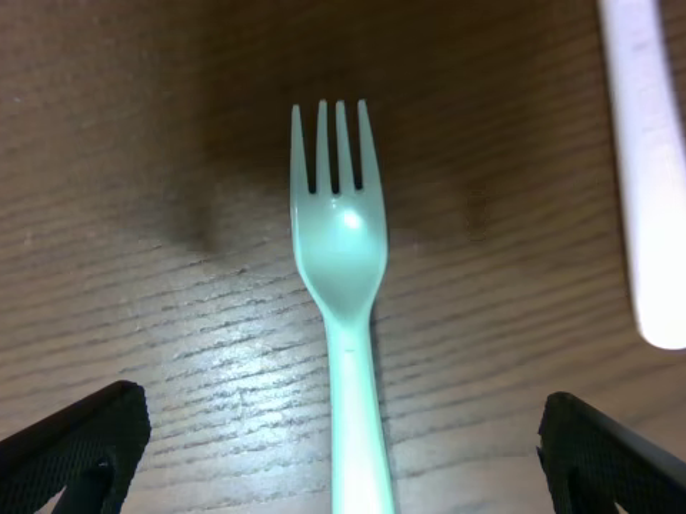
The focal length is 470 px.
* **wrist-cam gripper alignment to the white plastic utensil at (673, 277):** Right 4 inches, up 0 inches.
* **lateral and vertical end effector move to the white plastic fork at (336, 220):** Left 0 inches, up 1 inch.
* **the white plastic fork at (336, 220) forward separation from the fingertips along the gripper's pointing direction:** 2 inches.
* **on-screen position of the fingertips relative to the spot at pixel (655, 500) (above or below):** Above.
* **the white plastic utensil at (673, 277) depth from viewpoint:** 5 inches.
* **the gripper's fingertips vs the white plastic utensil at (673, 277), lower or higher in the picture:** Lower.
